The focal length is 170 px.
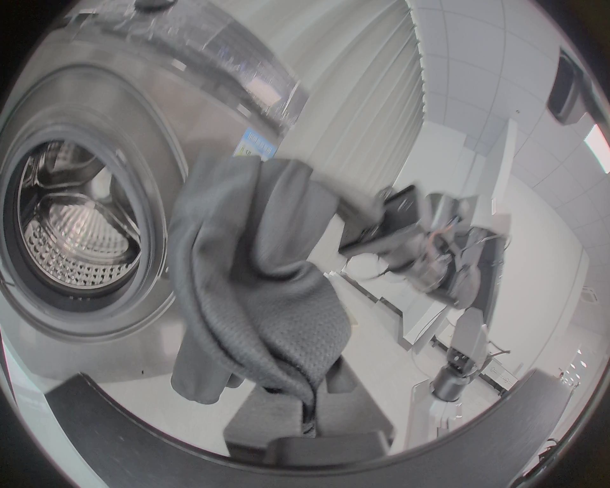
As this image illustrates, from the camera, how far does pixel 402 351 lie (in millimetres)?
1261

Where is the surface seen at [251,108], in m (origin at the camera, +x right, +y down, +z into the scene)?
(-0.075, -0.194, 0.188)

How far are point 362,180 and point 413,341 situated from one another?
1664 mm

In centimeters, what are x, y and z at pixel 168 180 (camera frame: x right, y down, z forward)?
(-18.5, -8.6, 17.6)

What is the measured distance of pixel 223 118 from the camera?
175 mm

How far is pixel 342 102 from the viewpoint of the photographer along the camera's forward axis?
0.748 m

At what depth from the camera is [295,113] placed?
232mm

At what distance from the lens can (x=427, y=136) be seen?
6.404 ft

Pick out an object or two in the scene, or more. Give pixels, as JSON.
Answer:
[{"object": "cloth", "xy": [254, 274]}]

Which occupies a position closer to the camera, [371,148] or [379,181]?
[371,148]

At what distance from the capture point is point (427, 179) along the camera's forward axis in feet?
6.550

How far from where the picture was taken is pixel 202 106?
14.8 cm

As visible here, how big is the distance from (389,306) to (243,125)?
2.764m

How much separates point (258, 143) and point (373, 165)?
154.8 centimetres

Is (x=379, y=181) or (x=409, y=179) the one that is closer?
(x=379, y=181)

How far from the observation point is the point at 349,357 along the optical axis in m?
0.907

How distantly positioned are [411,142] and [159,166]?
9.530ft

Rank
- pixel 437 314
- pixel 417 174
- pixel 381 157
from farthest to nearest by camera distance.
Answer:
1. pixel 417 174
2. pixel 381 157
3. pixel 437 314
